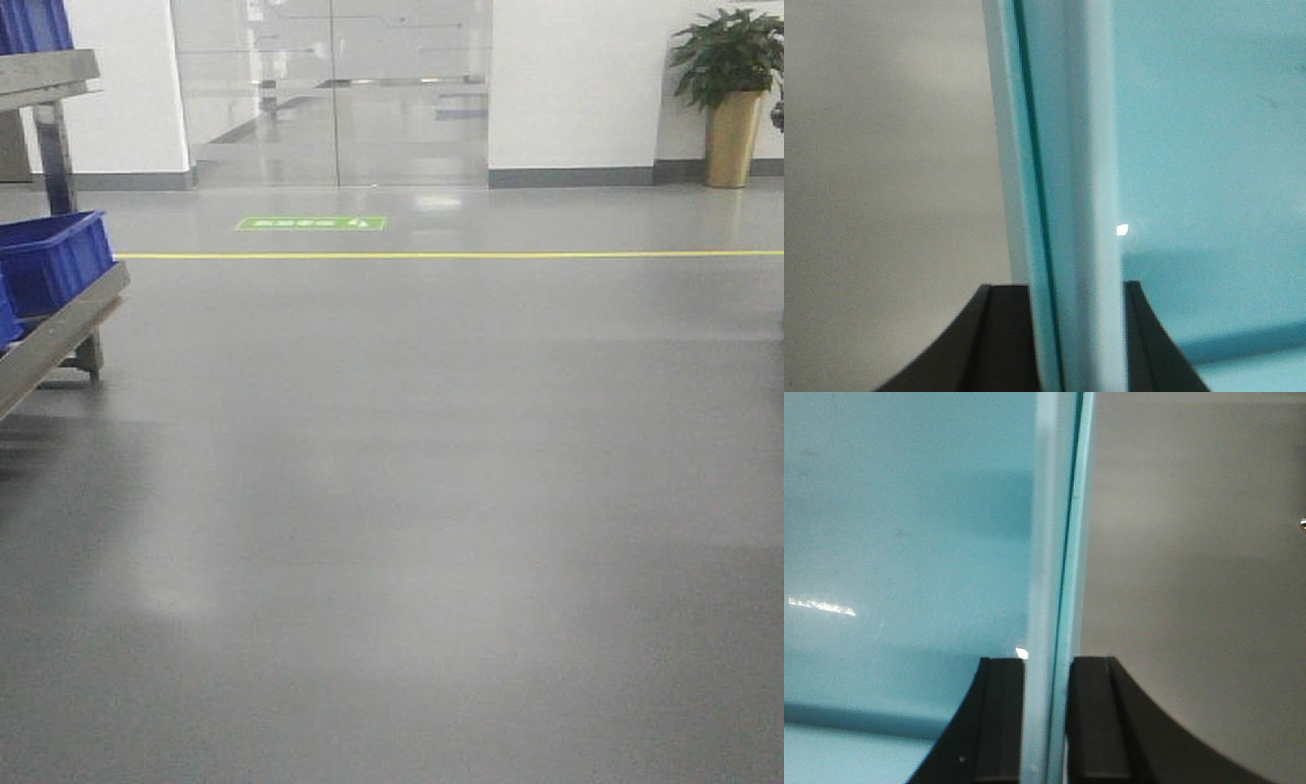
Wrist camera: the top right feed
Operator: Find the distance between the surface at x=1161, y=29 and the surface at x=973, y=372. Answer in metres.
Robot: 0.135 metres
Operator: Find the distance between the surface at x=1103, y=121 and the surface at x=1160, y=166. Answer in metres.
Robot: 0.108 metres
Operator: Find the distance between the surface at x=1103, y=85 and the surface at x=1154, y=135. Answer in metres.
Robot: 0.107 metres
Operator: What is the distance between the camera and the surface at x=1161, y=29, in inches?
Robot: It's about 6.6 inches away.
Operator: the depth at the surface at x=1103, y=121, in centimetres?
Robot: I'd say 7.0 centimetres.
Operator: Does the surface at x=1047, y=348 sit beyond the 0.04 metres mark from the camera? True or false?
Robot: True
